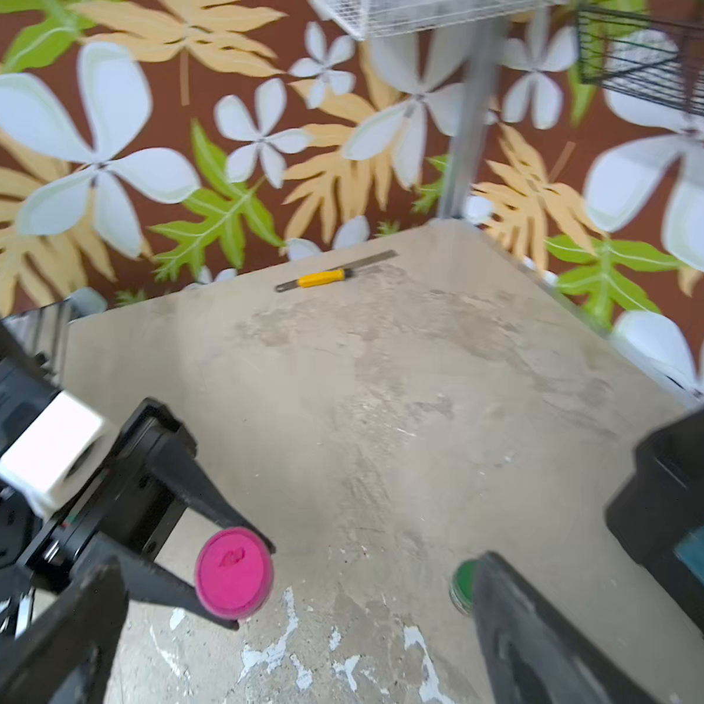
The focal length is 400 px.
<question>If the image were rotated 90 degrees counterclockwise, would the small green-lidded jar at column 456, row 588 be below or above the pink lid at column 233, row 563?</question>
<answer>above</answer>
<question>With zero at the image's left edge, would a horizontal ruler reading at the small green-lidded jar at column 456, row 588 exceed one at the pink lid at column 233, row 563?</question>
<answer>yes</answer>
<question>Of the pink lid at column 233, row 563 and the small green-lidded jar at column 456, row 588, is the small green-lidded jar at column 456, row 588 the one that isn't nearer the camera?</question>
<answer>yes</answer>
